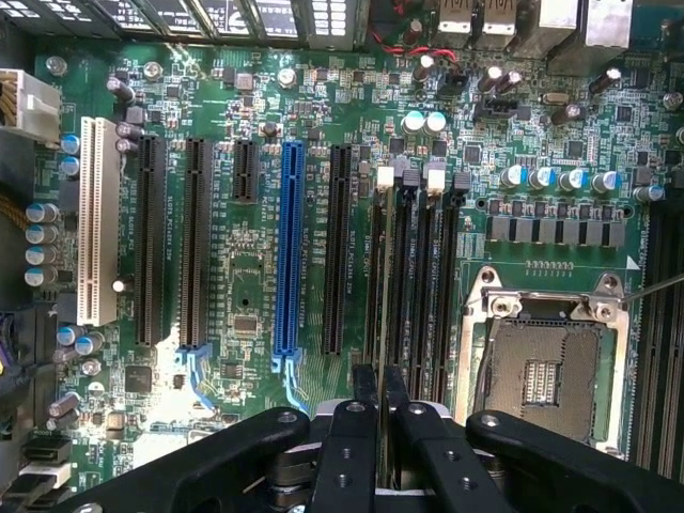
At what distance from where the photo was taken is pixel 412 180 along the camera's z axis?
169 mm

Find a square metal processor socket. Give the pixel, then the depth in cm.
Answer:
(545, 368), 18.8 cm

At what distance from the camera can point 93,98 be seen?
0.591ft

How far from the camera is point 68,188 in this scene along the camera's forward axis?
0.178 m

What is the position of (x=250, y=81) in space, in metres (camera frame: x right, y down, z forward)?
(-0.039, -0.077, 0.180)

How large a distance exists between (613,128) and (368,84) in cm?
11.0

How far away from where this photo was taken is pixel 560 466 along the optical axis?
8.4 centimetres

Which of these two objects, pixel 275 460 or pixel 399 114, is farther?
pixel 399 114

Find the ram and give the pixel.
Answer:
(378, 419)

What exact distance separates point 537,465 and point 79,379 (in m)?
0.187

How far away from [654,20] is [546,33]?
0.052 metres

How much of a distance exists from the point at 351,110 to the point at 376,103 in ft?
0.038

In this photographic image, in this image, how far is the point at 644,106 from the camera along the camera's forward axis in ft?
0.603

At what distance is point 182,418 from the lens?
0.188m

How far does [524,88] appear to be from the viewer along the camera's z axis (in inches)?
7.19

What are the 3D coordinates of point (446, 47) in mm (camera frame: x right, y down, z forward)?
(45, -92, 179)

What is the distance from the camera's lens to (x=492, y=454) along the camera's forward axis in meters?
0.099

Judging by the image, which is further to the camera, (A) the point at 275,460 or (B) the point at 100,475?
(B) the point at 100,475

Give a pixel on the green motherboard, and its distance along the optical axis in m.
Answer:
[245,310], 0.186 m
